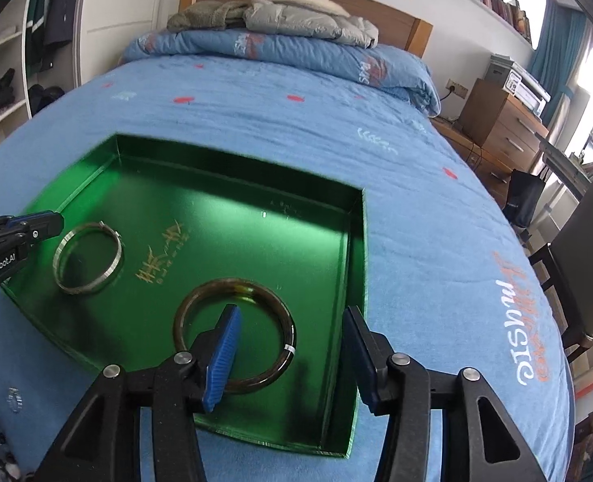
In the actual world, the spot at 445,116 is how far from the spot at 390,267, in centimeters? approx 175.9 centimeters
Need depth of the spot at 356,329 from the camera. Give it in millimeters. About 94 millimeters from the camera.
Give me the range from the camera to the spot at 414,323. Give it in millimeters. About 183 millimeters.
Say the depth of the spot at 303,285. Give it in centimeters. It's about 18.5 centimeters away.
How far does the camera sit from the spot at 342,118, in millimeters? 483 millimeters or so.
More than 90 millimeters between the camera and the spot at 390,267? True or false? true
